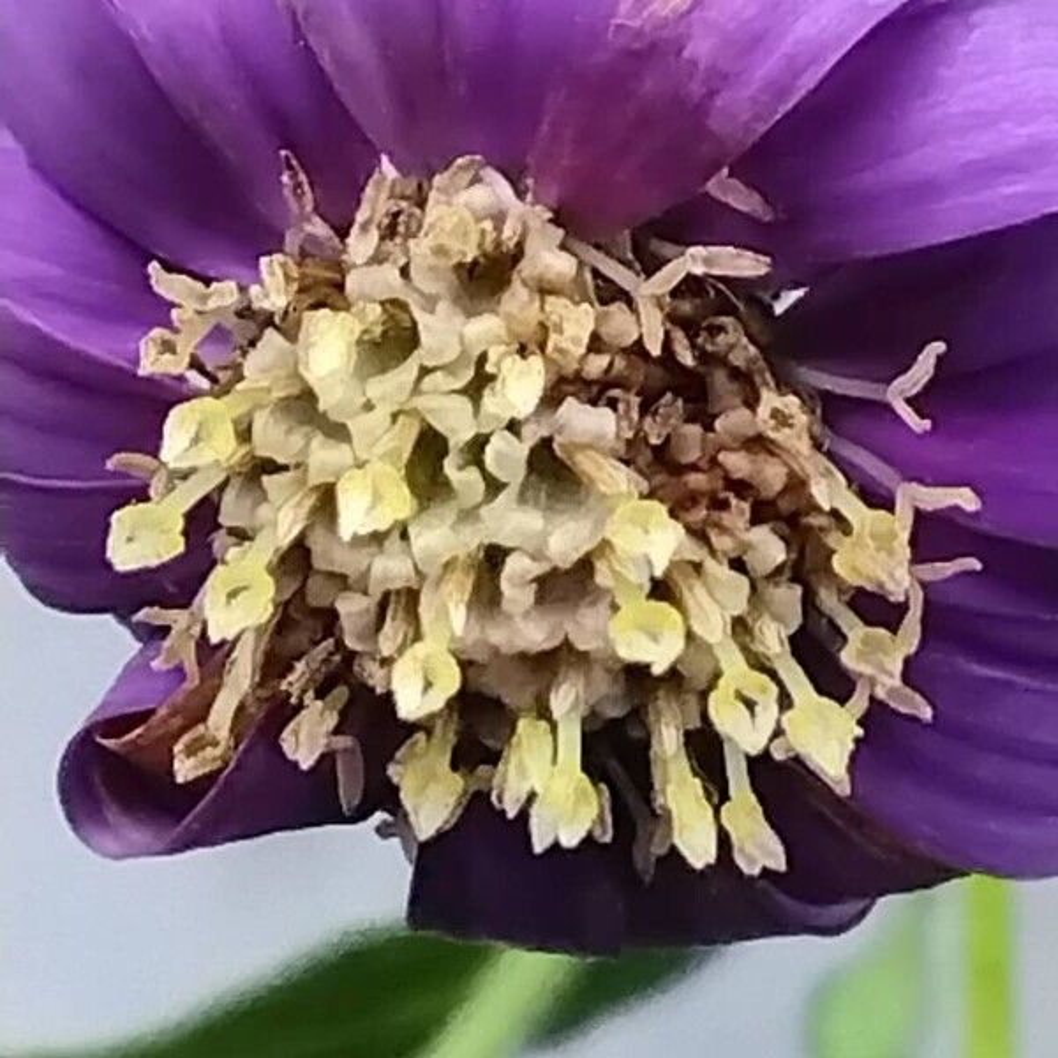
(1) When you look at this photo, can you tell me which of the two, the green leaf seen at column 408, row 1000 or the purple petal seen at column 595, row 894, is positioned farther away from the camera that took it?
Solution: The green leaf.
